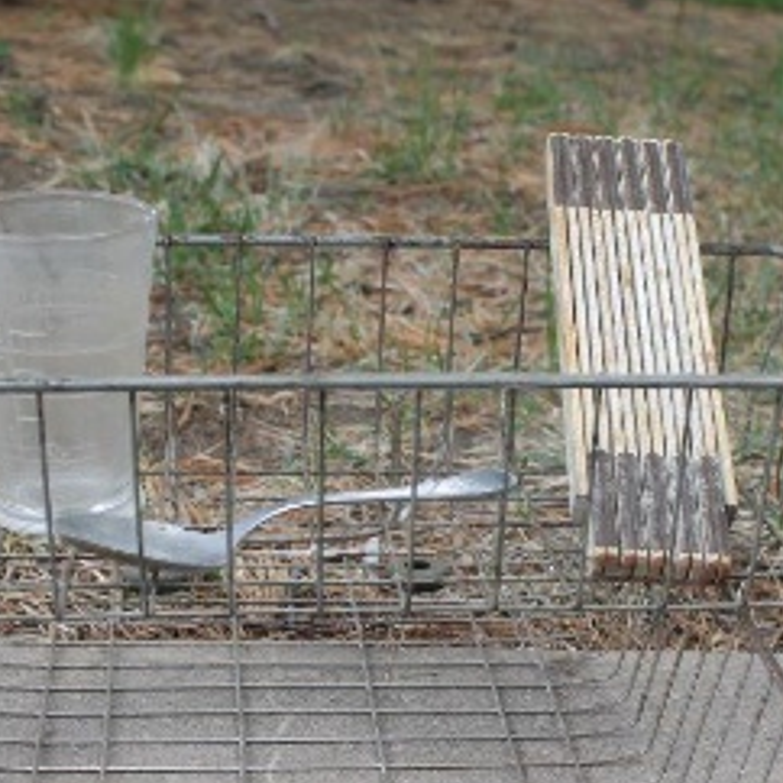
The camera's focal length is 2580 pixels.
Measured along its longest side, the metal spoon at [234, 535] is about 0.170m.
